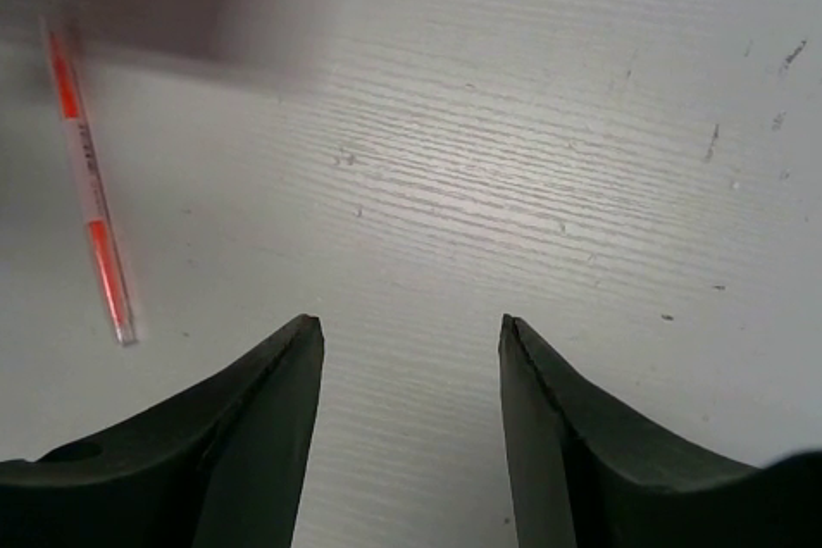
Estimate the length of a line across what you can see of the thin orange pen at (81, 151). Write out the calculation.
True size ≈ 15.1 cm
Opposite edges: (54, 30), (125, 346)
Size in the image = sqrt((125 - 54)^2 + (346 - 30)^2) = 324 px
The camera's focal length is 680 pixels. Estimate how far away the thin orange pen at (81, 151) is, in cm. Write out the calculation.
Distance = focal length * true size / size in the image = 680 * 15.1 / 324 = 31.7 cm
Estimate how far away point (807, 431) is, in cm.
24.2
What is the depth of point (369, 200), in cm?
27.7
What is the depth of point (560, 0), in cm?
27.1
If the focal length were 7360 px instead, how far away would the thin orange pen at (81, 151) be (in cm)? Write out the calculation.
Distance = focal length * true size / size in the image = 7360 * 15.1 / 324 = 343.0 cm
